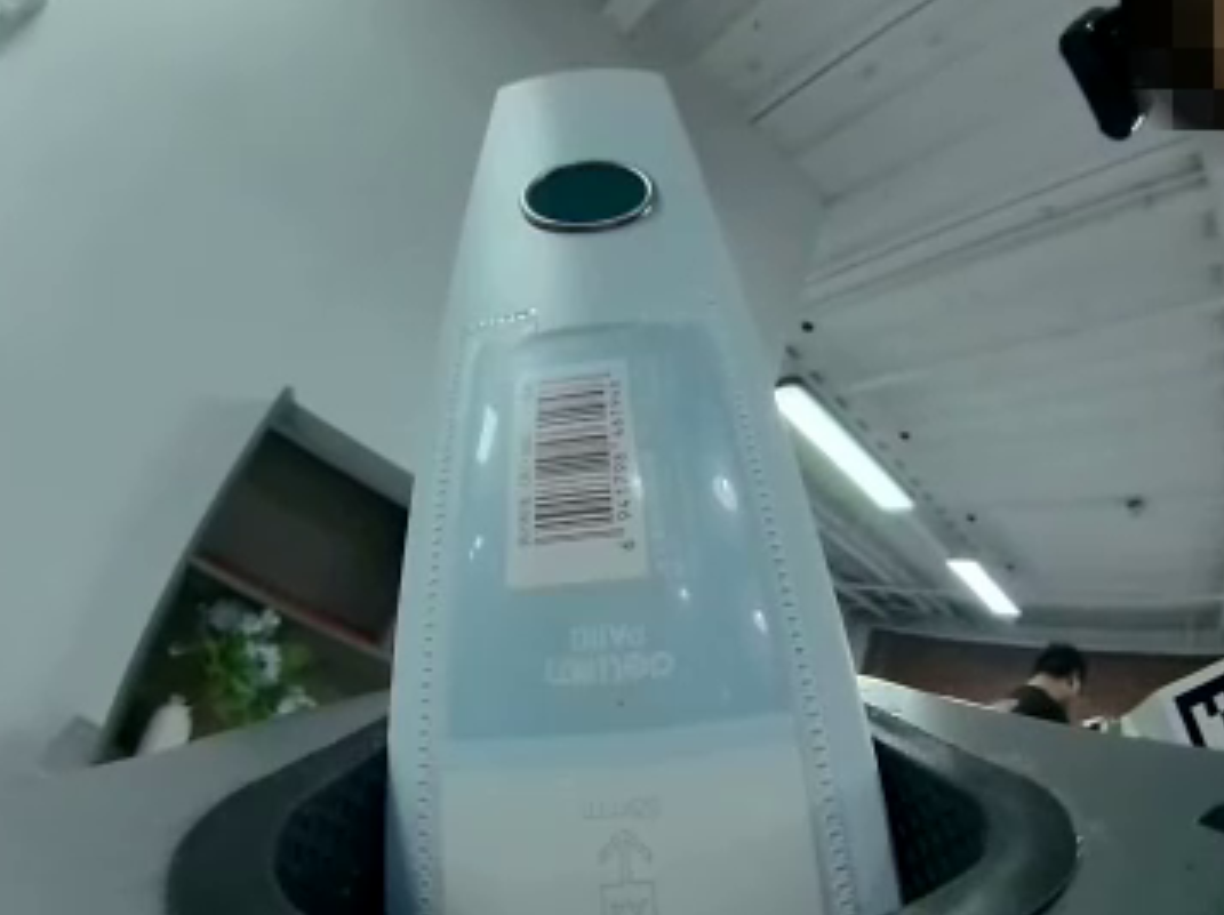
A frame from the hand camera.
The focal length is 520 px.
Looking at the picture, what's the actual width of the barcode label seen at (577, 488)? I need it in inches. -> About 0.9 in across.
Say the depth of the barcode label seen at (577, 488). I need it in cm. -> Depth: 9.5 cm.
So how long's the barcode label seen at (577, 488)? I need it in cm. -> About 4.0 cm, I think.
